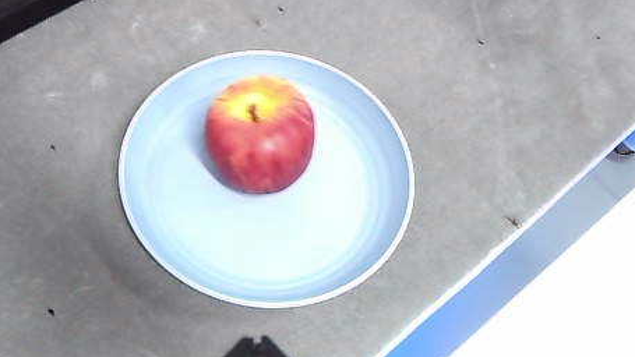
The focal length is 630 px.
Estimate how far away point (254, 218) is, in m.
0.432
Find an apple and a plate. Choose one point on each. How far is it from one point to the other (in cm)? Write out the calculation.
Apple: pixel (261, 131), depth: about 41.1 cm
Plate: pixel (341, 222), depth: about 43.4 cm
Offset across the image: about 8.0 cm
Depth offset = 43.4 - 41.1 = 2.3 cm
Straight-line distance = sqrt(offset across the image^2 + depth offset^2) = sqrt(8.0^2 + 2.3^2) = 8.3 cm
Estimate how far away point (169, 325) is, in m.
0.401
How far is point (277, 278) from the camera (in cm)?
41.5
